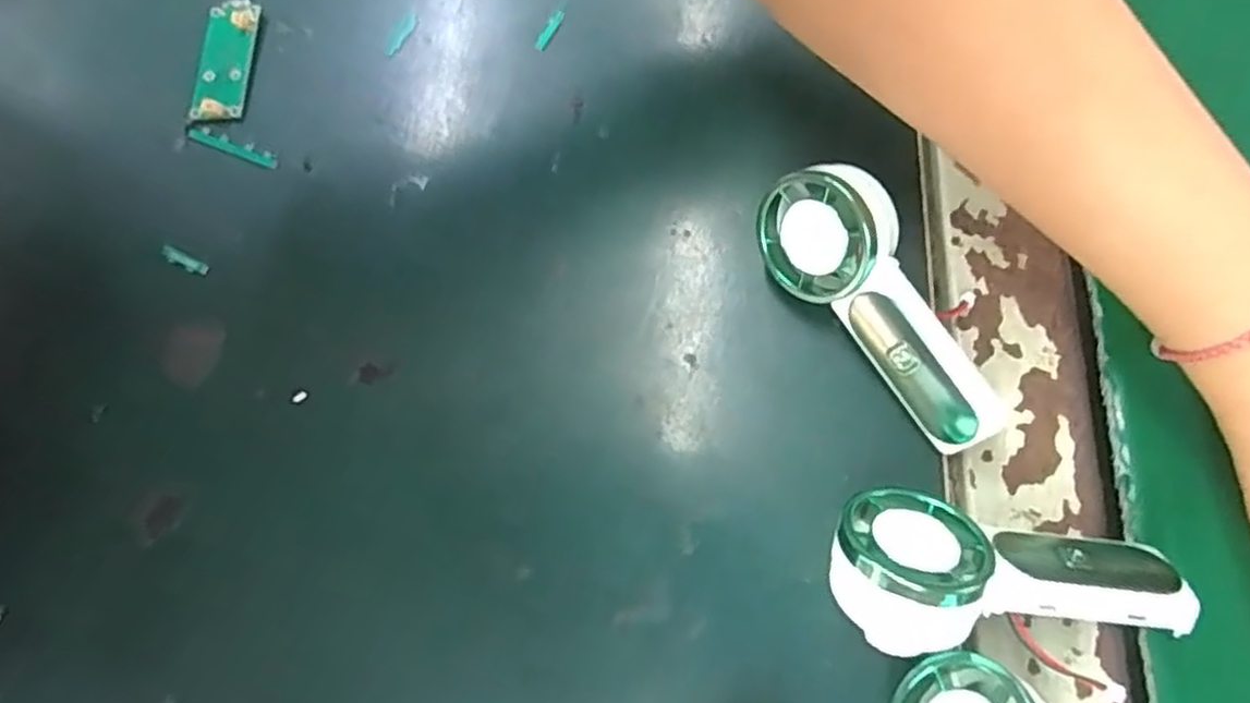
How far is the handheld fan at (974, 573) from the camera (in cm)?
20.0
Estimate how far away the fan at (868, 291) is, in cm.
22.7
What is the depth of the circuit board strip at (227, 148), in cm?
27.9
